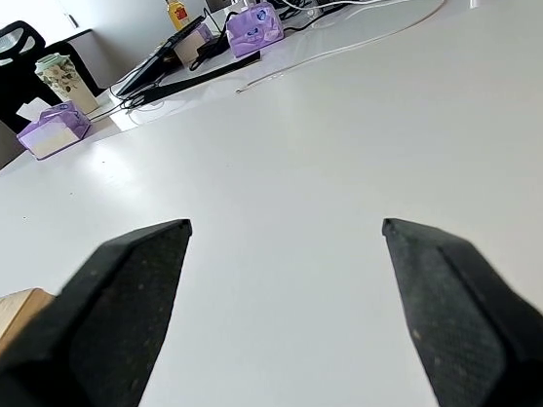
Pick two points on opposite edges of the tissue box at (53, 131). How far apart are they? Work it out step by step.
True size ≈ 13.2 cm
Edge pixels: (31, 152), (79, 109)
Size in the image = √((79 - 31)² + (152 - 109)²) = 64 px
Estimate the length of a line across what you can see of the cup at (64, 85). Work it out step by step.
True size ≈ 7.4 cm
Edge pixels: (55, 92), (79, 76)
Size in the image = √((79 - 55)² + (92 - 76)²) = 29 px
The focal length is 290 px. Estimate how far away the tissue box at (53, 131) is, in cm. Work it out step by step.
Depth = focal length · true size / size in the image = 290 · 13.2 / 64 = 59.8 cm
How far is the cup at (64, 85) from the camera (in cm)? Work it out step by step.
Depth = focal length · true size / size in the image = 290 · 7.4 / 29 = 74.0 cm
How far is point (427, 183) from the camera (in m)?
0.182
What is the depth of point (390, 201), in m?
0.183
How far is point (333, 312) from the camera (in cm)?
14.4
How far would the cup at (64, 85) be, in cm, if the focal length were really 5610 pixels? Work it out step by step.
Depth = focal length · true size / size in the image = 5610 · 7.4 / 29 = 1431.5 cm
